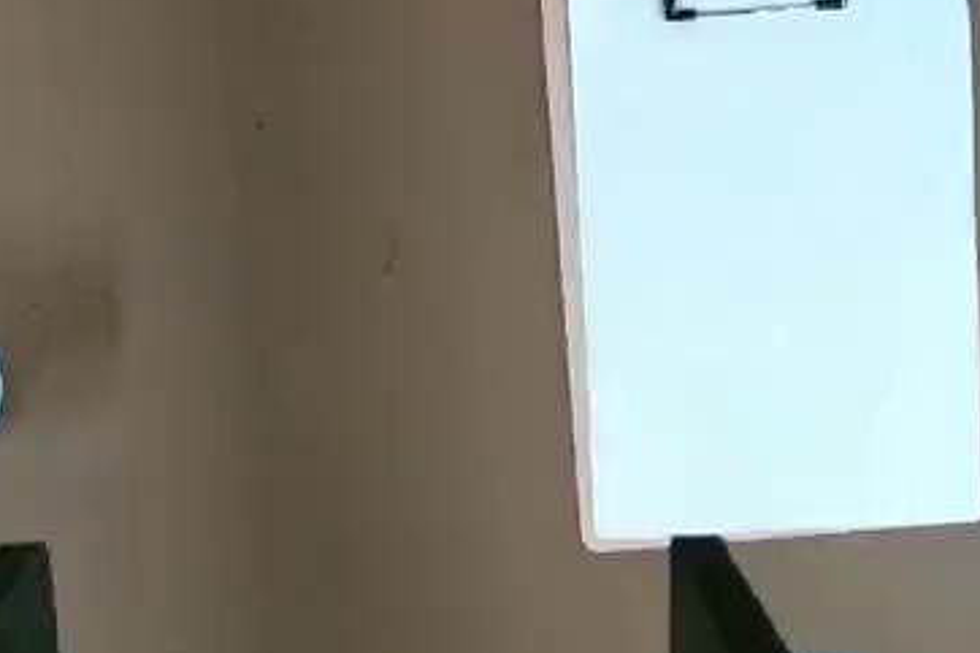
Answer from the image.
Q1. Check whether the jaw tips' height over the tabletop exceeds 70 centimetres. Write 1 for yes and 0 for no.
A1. 0

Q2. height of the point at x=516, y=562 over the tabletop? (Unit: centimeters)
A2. 0.0 centimetres

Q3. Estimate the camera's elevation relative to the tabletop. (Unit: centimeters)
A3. 56.3 centimetres

